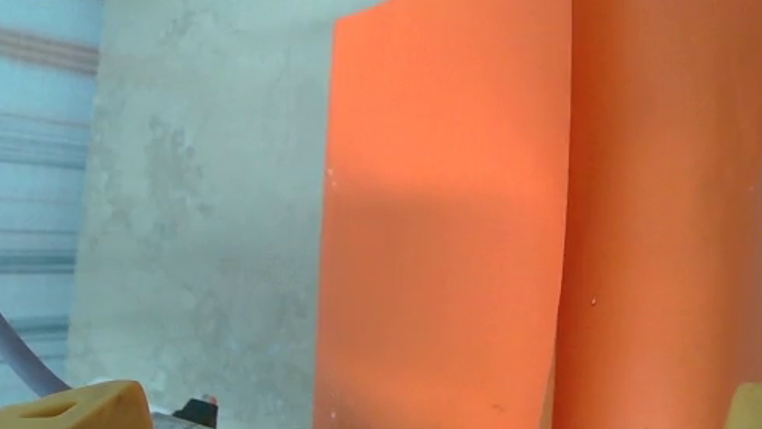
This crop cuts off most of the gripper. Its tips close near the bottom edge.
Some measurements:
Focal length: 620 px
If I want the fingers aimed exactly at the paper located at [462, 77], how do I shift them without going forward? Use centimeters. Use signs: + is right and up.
[0.7, 1.6]
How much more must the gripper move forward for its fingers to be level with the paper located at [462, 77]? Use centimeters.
12.4
